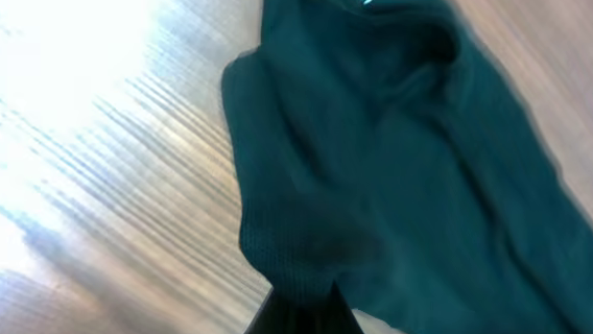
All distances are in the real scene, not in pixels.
Query: How far from pixel (592, 285) is pixel (372, 114)?
Result: 340mm.
Query: Which is closer: pixel (87, 265), pixel (592, 285)?
Result: Pixel (87, 265).
Query: What's the range from the camera to pixel (374, 196)?
Result: 275mm.
Query: Roughly how far is pixel (29, 259) from pixel (374, 196) in the actual scene?
Result: 241mm.
Query: Depth estimate for pixel (179, 254), please.
Result: 246mm.
Query: Depth of pixel (218, 113) from the viewer?
Result: 250mm.
Query: Estimate, in the real 3D scene, the distance from pixel (179, 254) to pixel (87, 265).
Result: 58mm.
